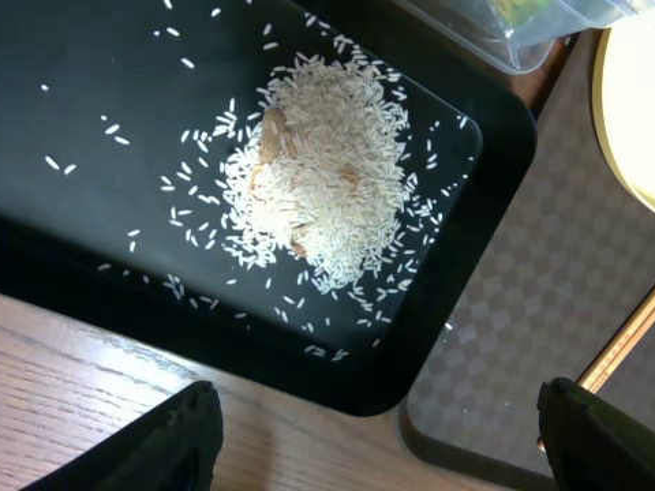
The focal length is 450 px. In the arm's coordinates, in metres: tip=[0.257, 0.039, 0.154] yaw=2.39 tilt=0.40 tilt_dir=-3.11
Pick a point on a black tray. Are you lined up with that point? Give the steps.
Black tray: pixel (33, 233)
Spot straight below the gripper: (293, 255)
Error right in the picture ≈ -0.125 m
Error up in the picture ≈ 0.016 m
Picture right, in the arm's axes = (cos(yaw), sin(yaw)) = (cos(2.39), sin(2.39)) = (-0.731, 0.683)
Picture up, in the arm's axes = (-sin(yaw), cos(yaw)) = (-0.683, -0.731)
Move = error right × picture right + error up × picture up = -0.125 × (-0.731, 0.683) + 0.016 × (-0.683, -0.731) = (0.080, -0.097) m
New position = tip + move = (0.257, 0.039) + (0.080, -0.097) = (0.337, -0.058) m
Distance to move = √(0.080² + (-0.097)²) = 0.126 m
Lined up (within 0.02 m)? 0.126 ≥ 0.02, so no
